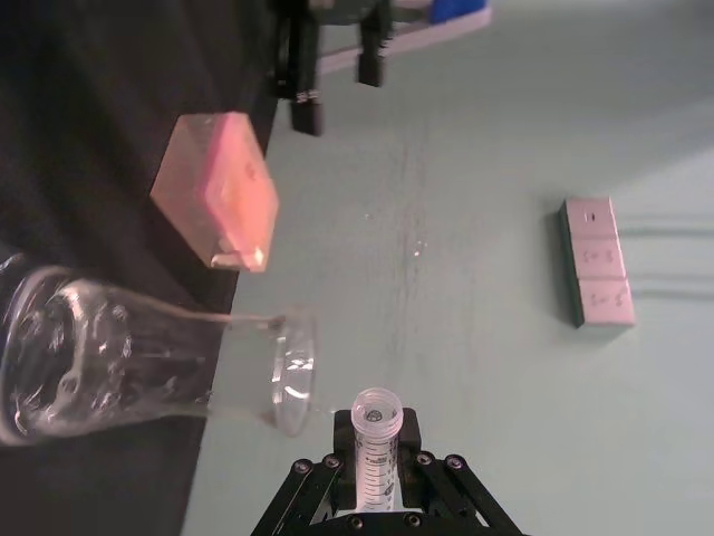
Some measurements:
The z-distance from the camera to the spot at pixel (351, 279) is 82.4 centimetres.
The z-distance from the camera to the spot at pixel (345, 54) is 52.3 centimetres.
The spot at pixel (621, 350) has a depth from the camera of 72.8 centimetres.
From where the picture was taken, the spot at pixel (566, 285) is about 78.6 centimetres away.
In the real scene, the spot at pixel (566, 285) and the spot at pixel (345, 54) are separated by 55.1 centimetres, point to point.
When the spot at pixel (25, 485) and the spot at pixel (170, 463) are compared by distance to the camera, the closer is the spot at pixel (25, 485).
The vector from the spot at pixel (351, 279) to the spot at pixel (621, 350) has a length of 47.6 centimetres.
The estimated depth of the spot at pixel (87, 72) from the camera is 24.9 centimetres.
